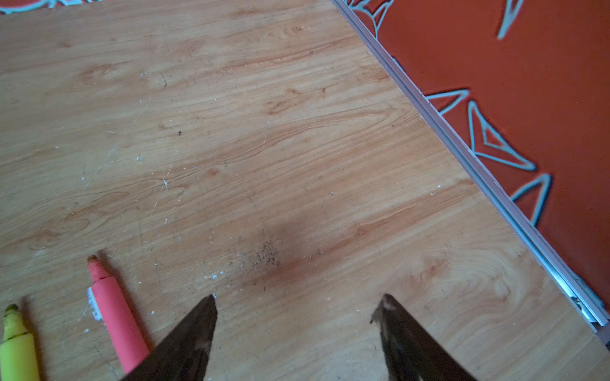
Euclidean distance to the metal rail from fingertips:
34.2 centimeters.
the pink-red pen vertical alignment error from the gripper axis, hand camera:
Down by 6.3 centimeters.
lateral correction for the pink-red pen:
Left by 13.1 centimeters.
viewer distance to the pink-red pen:
15.5 centimeters.
